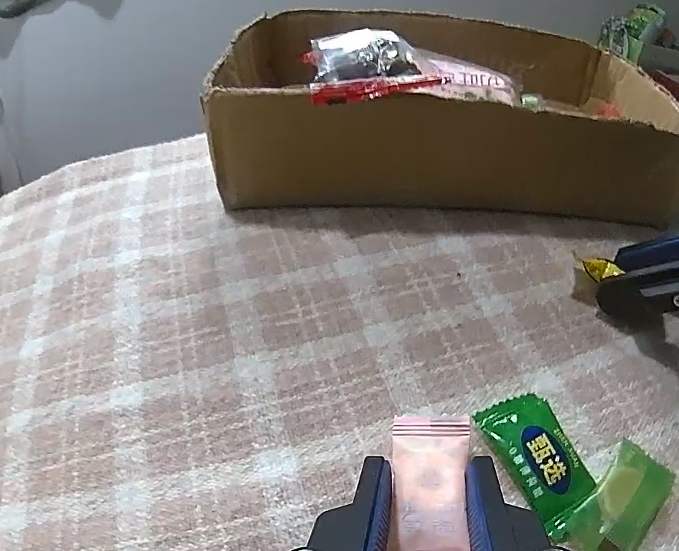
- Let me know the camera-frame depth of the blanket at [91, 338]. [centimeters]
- Estimated at 17.5 centimeters.
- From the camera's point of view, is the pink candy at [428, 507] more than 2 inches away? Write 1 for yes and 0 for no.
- 1
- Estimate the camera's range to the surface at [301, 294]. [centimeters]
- About 18.9 centimeters from the camera.
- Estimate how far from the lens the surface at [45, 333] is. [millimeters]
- 177 millimeters from the camera.
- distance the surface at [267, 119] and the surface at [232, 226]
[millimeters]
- Straight line: 54 millimeters.
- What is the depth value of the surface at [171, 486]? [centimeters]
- It's roughly 12.9 centimeters from the lens.
